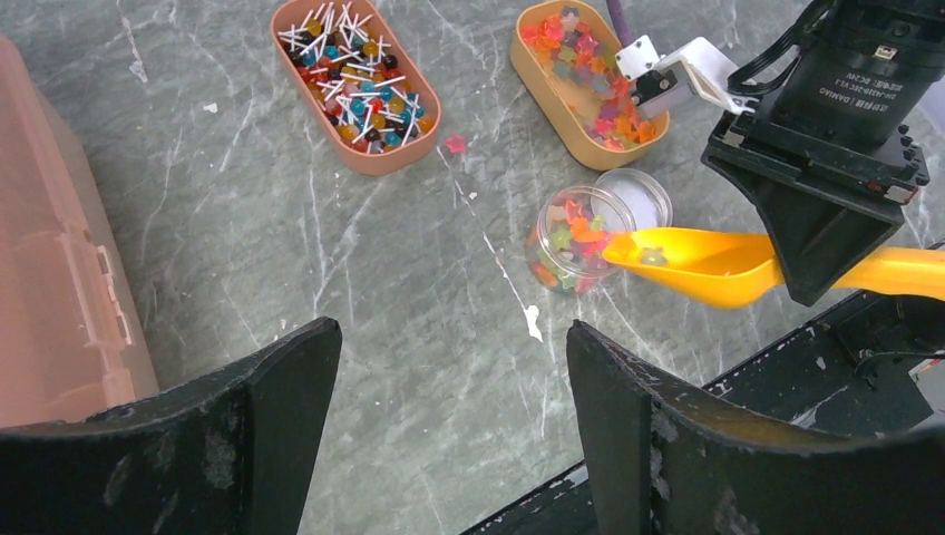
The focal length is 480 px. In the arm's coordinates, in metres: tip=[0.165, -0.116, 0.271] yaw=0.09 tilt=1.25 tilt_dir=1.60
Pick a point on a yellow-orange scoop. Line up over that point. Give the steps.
Yellow-orange scoop: pixel (717, 266)
Going straight down, the gripper lands at: (406, 403)
Gap right in the picture ≈ 0.195 m
Gap up in the picture ≈ 0.082 m
Picture right, in the arm's axes = (cos(yaw), sin(yaw)) = (cos(0.09), sin(0.09)) = (0.996, 0.090)
Picture up, in the arm's axes = (-sin(yaw), cos(yaw)) = (-0.090, 0.996)
Move = gap right · picture right + gap up · picture up = 0.195 · (0.996, 0.090) + 0.082 · (-0.090, 0.996) = (0.187, 0.099) m
Target = tip + move = (0.165, -0.116) + (0.187, 0.099) = (0.352, -0.017) m
Length of the move = √(0.187² + 0.099²) = 0.212 m
Lined up before moving (within 0.02 m)? 0.212 ≥ 0.02, so no
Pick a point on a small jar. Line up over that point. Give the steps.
Small jar: pixel (572, 231)
Going straight down, the gripper lands at: (406, 403)
Gap right in the picture ≈ 0.131 m
Gap up in the picture ≈ 0.144 m
Picture right, in the arm's axes = (cos(yaw), sin(yaw)) = (cos(0.09), sin(0.09)) = (0.996, 0.090)
Picture up, in the arm's axes = (-sin(yaw), cos(yaw)) = (-0.090, 0.996)
Move = gap right · picture right + gap up · picture up = 0.131 · (0.996, 0.090) + 0.144 · (-0.090, 0.996) = (0.118, 0.155) m
Target = tip + move = (0.165, -0.116) + (0.118, 0.155) = (0.283, 0.039) m
Length of the move = √(0.118² + 0.155²) = 0.195 m
Lined up before moving (within 0.02 m)? 0.195 ≥ 0.02, so no
